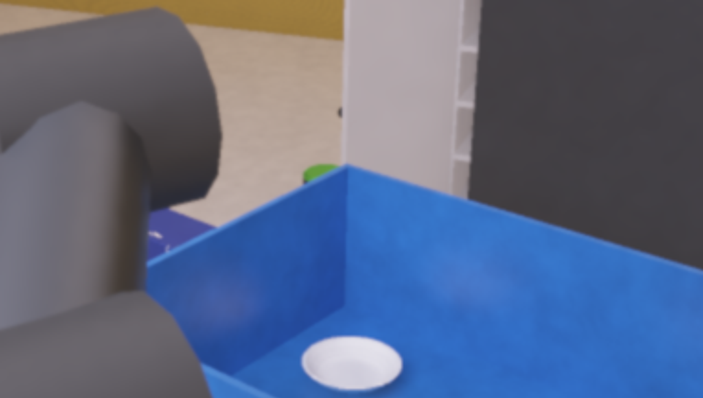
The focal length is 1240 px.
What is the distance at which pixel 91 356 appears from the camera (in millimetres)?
367

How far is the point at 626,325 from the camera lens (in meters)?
1.176

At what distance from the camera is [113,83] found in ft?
1.623

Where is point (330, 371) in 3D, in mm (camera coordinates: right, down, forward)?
(-22, 173, 1254)

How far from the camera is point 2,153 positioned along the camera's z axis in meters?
0.466

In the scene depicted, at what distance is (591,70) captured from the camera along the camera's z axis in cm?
158.5

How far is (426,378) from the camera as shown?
1256 mm

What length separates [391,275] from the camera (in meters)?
1.330

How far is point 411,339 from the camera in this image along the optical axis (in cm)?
132.4

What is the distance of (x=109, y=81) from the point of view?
0.494 m
